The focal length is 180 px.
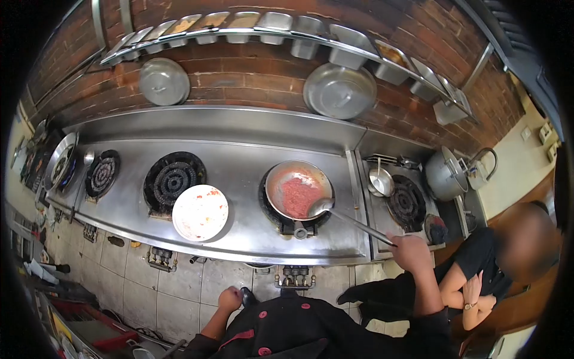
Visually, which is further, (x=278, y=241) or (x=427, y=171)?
(x=427, y=171)

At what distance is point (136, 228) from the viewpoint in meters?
0.61

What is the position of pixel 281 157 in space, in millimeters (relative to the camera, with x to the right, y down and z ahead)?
(-29, -150, 877)

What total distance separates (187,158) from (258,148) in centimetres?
36.1

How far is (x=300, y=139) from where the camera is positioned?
3.131 ft

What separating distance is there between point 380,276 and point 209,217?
1.53m

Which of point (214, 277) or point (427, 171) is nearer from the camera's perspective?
point (427, 171)

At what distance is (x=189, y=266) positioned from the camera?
49.82 inches

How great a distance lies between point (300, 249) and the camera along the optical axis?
70.6 centimetres

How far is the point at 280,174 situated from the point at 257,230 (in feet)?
0.84

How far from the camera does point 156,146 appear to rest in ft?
2.44

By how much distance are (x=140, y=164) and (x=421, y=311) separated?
1.23 metres

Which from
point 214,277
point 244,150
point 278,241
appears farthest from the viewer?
point 214,277

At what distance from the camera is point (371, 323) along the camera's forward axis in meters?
1.14

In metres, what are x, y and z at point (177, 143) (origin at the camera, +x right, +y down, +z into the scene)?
(-0.556, -0.227, 0.793)

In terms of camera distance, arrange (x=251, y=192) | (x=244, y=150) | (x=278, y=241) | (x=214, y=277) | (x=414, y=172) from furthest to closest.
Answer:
(x=214, y=277) → (x=414, y=172) → (x=244, y=150) → (x=251, y=192) → (x=278, y=241)

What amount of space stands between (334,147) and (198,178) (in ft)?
2.38

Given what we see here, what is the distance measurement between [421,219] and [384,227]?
0.30 m

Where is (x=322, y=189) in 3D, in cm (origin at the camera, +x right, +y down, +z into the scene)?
(15.2, 0.4, 80.0)

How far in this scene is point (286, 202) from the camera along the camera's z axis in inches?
30.21

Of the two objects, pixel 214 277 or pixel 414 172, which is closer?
pixel 414 172

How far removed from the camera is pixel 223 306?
47.8 cm

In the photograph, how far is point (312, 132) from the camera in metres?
0.94
